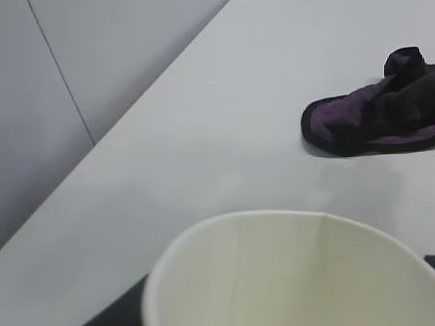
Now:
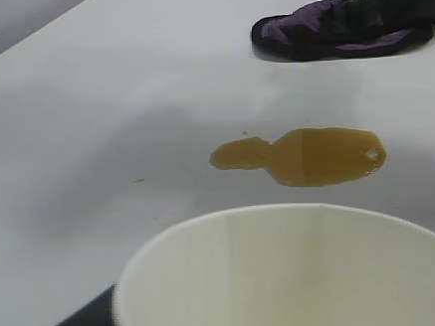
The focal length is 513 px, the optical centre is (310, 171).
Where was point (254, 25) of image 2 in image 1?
[304, 111]
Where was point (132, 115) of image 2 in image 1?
[202, 220]
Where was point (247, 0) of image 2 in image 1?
[300, 73]
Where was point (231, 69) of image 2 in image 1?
[284, 164]
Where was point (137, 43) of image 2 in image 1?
[205, 131]
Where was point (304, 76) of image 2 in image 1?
[346, 174]
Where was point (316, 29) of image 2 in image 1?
[358, 123]
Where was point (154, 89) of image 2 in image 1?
[219, 189]
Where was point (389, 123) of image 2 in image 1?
[418, 234]
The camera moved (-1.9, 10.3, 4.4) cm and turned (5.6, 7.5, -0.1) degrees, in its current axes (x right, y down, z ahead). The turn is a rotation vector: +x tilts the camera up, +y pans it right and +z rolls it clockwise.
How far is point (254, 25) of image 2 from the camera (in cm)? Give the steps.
Same point in image 1: (304, 111)
Lens distortion: small
Corrected for the turn = (304, 111) rotated by (-5.6, -7.5, 0.1) degrees = (237, 161)
Parallax in y = 161 − 25 = 136 px
Pixels from centre = 161 − 171 = -10 px
Depth = (focal length × move down − pixels from centre × move ahead) ÷ parallax = (513 × 10.3 − (-10) × 4.4) ÷ 136 = (5283.9 − (-44)) ÷ 136 = 5327.9 ÷ 136 = 39.2 cm
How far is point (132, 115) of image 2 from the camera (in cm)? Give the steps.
Same point in image 1: (202, 220)
Lens distortion: small
Corrected for the turn = (202, 220) rotated by (-5.6, -7.5, 0.1) degrees = (127, 274)
Parallax in y = 274 − 115 = 159 px
Pixels from centre = 274 − 171 = 103 px
Depth = (focal length × move down − pixels from centre × move ahead) ÷ parallax = (513 × 10.3 − 103 × 4.4) ÷ 159 = (5283.9 − 453.2) ÷ 159 = 4830.7 ÷ 159 = 30.4 cm
